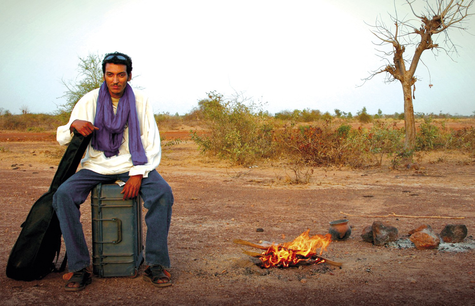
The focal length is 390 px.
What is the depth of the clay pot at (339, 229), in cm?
428.1
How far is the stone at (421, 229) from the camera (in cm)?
412.9
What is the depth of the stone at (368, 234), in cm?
422.7
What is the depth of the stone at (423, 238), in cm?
392.0
